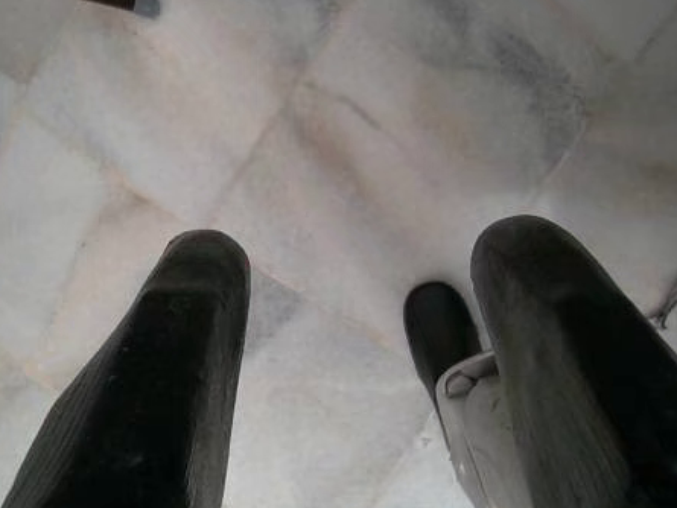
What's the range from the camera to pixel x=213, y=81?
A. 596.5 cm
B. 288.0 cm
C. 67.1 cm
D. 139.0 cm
C
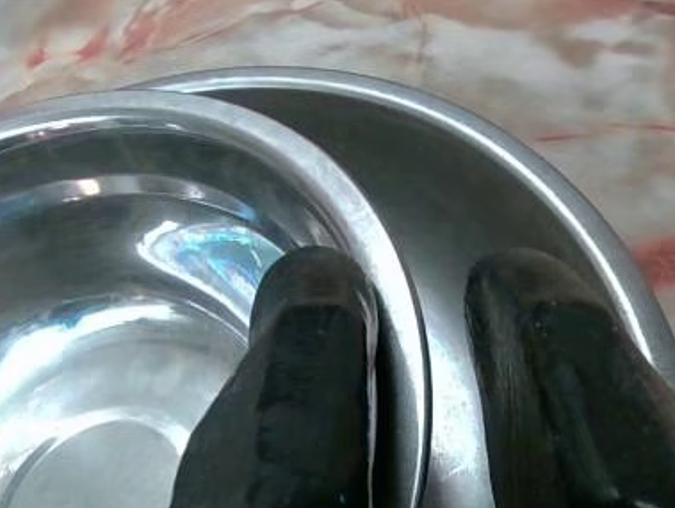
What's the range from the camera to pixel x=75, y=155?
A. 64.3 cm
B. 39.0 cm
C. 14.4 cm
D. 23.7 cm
C
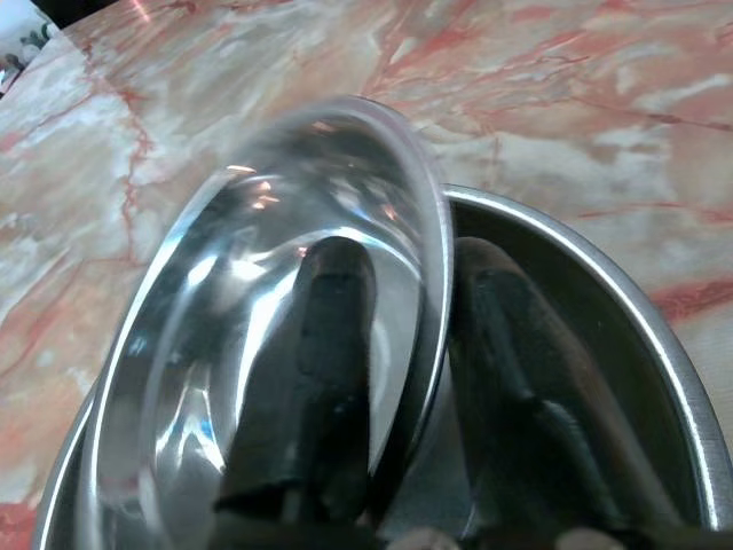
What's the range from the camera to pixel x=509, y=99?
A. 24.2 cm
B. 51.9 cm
A
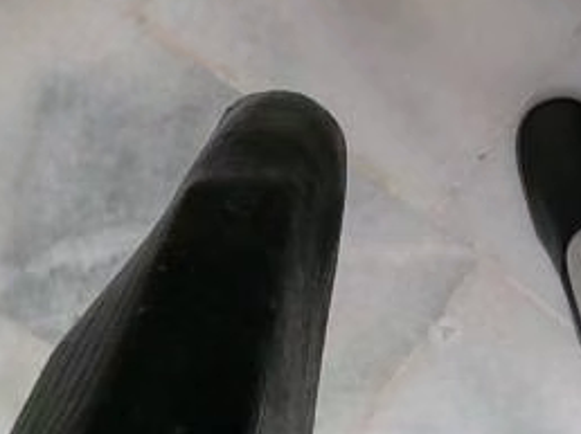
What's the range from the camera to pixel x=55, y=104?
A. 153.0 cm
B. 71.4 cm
B
